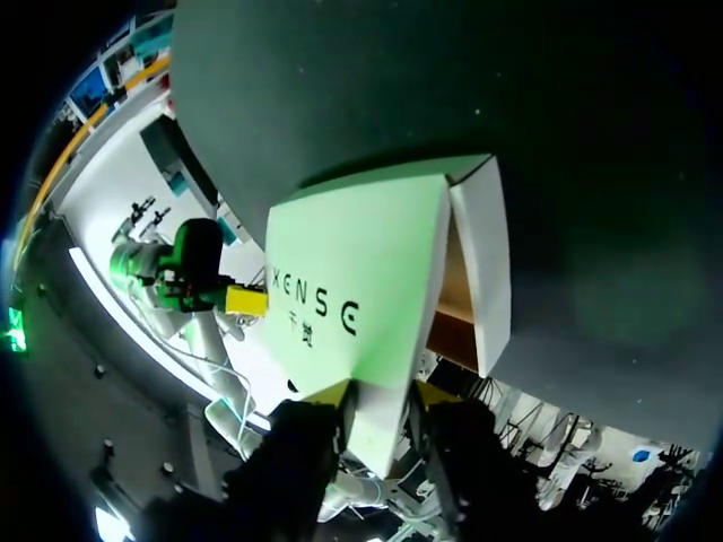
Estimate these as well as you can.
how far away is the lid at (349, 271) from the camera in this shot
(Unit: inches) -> around 4.2 in
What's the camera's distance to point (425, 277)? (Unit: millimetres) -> around 78 mm
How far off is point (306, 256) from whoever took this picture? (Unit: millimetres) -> around 140 mm
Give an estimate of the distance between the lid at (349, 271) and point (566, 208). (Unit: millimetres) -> around 103 mm
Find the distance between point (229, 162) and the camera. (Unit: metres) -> around 0.306 m
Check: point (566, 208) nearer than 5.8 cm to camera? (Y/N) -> N
